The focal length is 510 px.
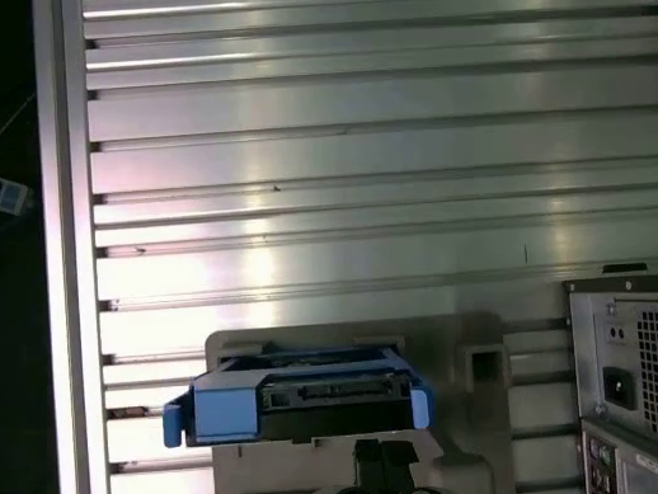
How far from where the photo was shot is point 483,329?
0.368 metres

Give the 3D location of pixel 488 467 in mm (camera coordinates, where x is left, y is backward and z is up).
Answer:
(-73, -223, -101)

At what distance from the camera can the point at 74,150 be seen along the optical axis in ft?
1.270

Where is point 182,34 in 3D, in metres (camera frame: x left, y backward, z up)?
(0.112, -0.397, 0.163)

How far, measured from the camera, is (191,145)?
15.32 inches

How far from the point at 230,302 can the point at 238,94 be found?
158mm

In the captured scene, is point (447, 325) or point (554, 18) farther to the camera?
point (554, 18)

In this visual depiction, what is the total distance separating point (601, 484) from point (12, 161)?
135.3 centimetres

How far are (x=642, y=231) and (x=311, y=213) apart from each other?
0.254m

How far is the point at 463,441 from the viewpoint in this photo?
35.7 centimetres

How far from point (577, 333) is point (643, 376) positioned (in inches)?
2.46

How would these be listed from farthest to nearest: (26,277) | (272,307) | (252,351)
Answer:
(26,277)
(272,307)
(252,351)

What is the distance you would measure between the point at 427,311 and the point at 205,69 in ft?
0.819

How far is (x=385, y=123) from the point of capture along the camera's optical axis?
388 mm

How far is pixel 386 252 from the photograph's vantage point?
379 mm

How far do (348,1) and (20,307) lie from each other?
3.767ft

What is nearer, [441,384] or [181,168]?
[441,384]

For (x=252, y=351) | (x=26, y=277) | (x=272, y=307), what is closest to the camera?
(x=252, y=351)

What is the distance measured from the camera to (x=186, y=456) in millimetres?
368

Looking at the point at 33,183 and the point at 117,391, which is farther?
the point at 33,183

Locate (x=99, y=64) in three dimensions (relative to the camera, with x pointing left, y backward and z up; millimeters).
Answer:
(174, -395, 139)

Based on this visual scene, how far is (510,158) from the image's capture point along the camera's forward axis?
0.384 meters

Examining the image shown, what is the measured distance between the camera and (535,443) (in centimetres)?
36.2
